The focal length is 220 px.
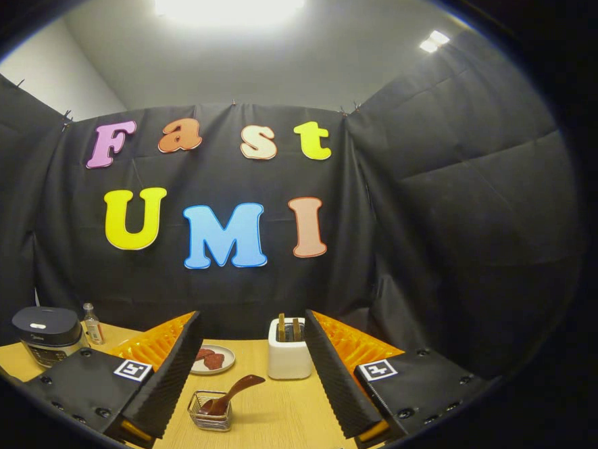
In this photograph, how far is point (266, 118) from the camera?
1.131m

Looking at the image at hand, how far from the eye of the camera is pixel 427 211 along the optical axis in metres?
0.738

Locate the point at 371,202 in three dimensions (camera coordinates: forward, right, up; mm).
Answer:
(1088, 381, 126)

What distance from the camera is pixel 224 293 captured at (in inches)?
34.27

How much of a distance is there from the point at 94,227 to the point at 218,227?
2.112ft

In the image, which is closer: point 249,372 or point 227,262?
point 249,372

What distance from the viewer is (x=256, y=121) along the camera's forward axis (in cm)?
110.4

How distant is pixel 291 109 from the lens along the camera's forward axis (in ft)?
3.956

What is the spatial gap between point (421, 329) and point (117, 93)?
4.117 meters

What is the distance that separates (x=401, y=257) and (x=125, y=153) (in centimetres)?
148.0

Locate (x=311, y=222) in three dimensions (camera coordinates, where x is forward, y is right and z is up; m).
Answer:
(1.046, 0.060, 0.009)

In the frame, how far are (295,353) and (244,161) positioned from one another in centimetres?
95.7

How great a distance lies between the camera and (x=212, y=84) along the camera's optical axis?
82.52 inches

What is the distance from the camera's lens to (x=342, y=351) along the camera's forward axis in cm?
9.6

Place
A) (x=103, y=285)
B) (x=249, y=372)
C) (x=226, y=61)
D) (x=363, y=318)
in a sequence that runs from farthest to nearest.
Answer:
(x=226, y=61) > (x=363, y=318) > (x=103, y=285) > (x=249, y=372)

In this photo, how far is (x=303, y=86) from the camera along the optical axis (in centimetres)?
228.5

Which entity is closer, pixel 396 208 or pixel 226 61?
pixel 396 208

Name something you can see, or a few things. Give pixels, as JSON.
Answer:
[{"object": "wooden table", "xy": [286, 414]}, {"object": "closed rice cooker", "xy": [46, 333]}]
